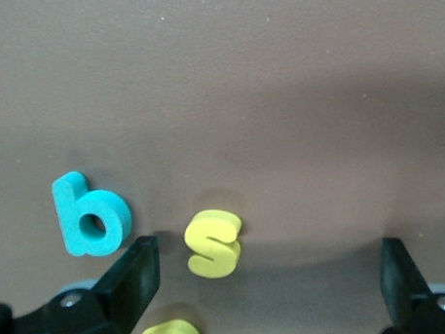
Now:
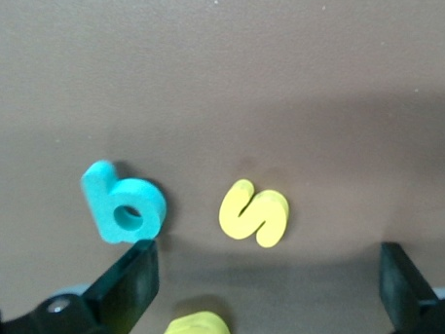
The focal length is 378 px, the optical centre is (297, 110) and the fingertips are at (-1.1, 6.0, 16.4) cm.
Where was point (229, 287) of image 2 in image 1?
[199, 295]
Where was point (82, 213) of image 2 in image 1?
[52, 222]
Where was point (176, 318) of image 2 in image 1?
[149, 327]
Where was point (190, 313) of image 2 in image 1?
[161, 321]
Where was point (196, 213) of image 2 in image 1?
[165, 220]
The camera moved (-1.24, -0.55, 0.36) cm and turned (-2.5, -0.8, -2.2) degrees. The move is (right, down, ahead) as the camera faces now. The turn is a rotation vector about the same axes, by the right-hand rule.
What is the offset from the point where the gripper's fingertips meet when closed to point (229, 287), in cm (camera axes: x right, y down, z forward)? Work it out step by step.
In image 1: (199, 295)
Lens distortion: small
Corrected for the turn = (199, 295) rotated by (2.5, 0.8, 2.2) degrees = (200, 271)
Shift in x = 200 - 229 = -29 px
Pixels from centre = 200 - 297 = -97 px
Depth = (focal length * move right - pixels from centre * move ahead) / shift = (378 * (-1.24) - (-97) * 0.36) / (-29) = (-468.72 - (-34.92)) / (-29) = -433.8 / (-29) = 15.0 cm
Right of the camera = (x - centre x) * depth / focal length = (229 - 297) * 15.0 / 378 = -2.7 cm
Down from the camera = (y - centre y) * depth / focal length = (287 - 110) * 15.0 / 378 = 7.0 cm
Offset = (right, down, depth) - fingertips = (-2.7, 7.0, 15.0) - (-1.1, 6.0, 16.4) = (-1.6, 1.0, -1.4) cm
Between the fingers? yes
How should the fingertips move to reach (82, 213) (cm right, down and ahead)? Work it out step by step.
In image 1: (52, 222)
Lens distortion: small
Corrected for the turn = (52, 222) rotated by (2.5, 0.8, 2.2) degrees = (58, 194)
Shift in x = 58 - 82 = -24 px
Pixels from centre = 58 - 297 = -239 px
Depth = (focal length * move right - pixels from centre * move ahead) / shift = (378 * (-1.24) - (-239) * 0.36) / (-24) = (-468.72 - (-86.04)) / (-24) = -382.68 / (-24) = 15.9 cm
Right of the camera = (x - centre x) * depth / focal length = (82 - 297) * 15.9 / 378 = -9.0 cm
Down from the camera = (y - centre y) * depth / focal length = (213 - 110) * 15.9 / 378 = 4.3 cm
Offset = (right, down, depth) - fingertips = (-9.0, 4.3, 15.9) - (-1.1, 6.0, 16.4) = (-7.9, -1.7, -0.5) cm
Between the fingers? no
